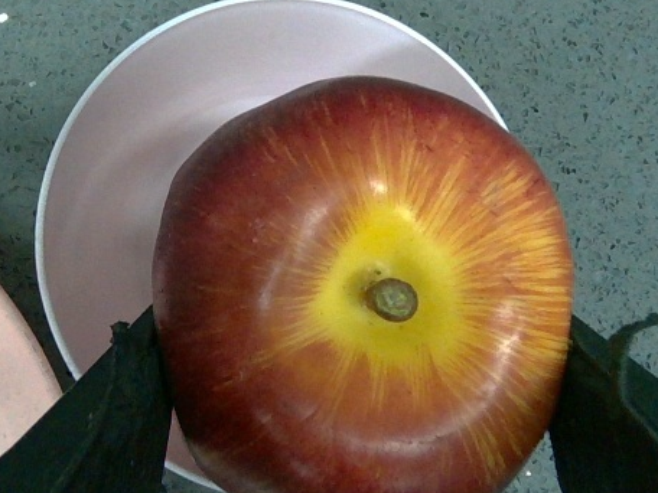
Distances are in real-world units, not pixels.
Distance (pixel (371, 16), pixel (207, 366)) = 10.3 cm
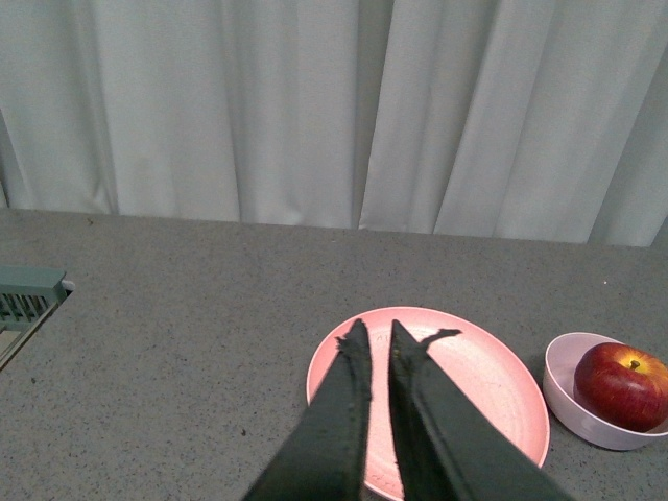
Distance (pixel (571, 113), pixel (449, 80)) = 18.5 cm
